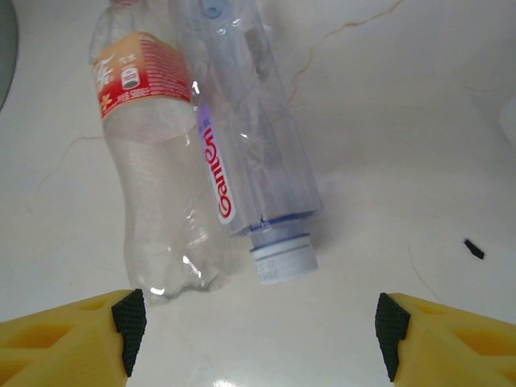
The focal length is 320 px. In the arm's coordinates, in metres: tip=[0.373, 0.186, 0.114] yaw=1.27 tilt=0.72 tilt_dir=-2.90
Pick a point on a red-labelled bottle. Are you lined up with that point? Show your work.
Red-labelled bottle: at (141, 160)
Spot straight below the gripper: (331, 273)
Offset right in the image ≈ -0.107 m
Offset up in the image ≈ 0.067 m
Image right, in the arm's axes = (cos(yaw), sin(yaw)) = (cos(1.27), sin(1.27)) = (0.296, 0.955)
Image up, in the arm's axes = (-sin(yaw), cos(yaw)) = (-0.955, 0.296)
Move = offset right × image right + offset up × image up = -0.107 × (0.296, 0.955) + 0.067 × (-0.955, 0.296) = (-0.096, -0.082) m
Goal = tip + move = (0.373, 0.186) + (-0.096, -0.082) = (0.277, 0.104) m
Distance to move = √((-0.096)² + (-0.082)²) = 0.126 m
Lined up (within 0.02 m)? 0.126 ≥ 0.02, so no
